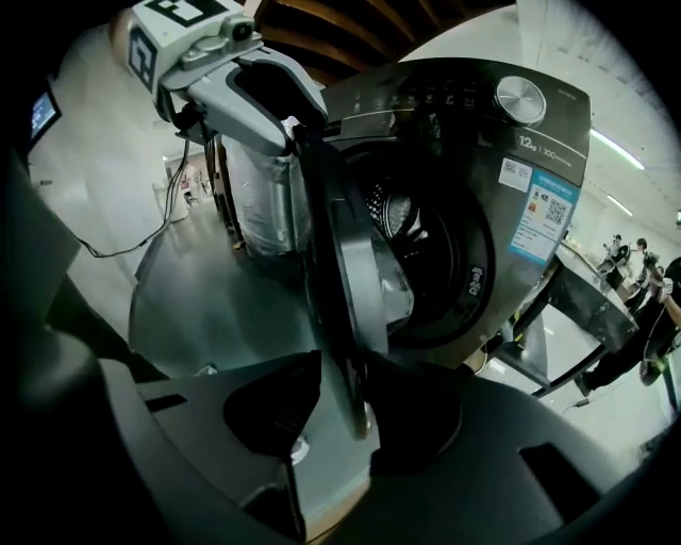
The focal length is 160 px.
(1) Between the surface at (295, 342) and the surface at (487, 307), which is nearer the lens?
Solution: the surface at (487, 307)
(2) If I'm looking through this camera, how far away is the surface at (230, 256), in centimetres?
Solution: 122.8 centimetres
(3) Is the surface at (254, 180) less than 100 centimetres out from the lens?
Solution: yes
(4) What is the distance between the camera and the surface at (245, 244), in centimetres?
Solution: 118.9 centimetres
(5) Estimate the distance that separates the surface at (230, 256) and the surface at (254, 180). Report lengths in centimetres.
Solution: 82.9 centimetres
(6) Give me the depth of the surface at (289, 269). Report lengths in centimetres.
Solution: 93.3 centimetres
(7) The surface at (487, 307) and the surface at (245, 244): distance, in centimetres?
Solution: 145.8 centimetres
(8) The surface at (449, 332) is how far from the camera, in centimetres?
Solution: 29.0 centimetres
